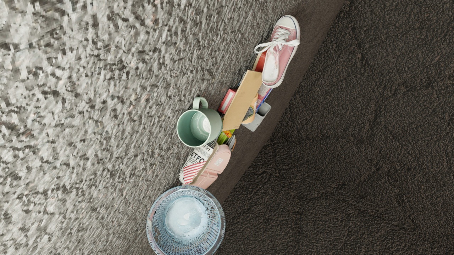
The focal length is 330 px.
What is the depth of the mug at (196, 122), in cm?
76.1
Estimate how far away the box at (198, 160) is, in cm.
100.6
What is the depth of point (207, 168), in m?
1.13
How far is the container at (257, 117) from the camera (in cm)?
140.2
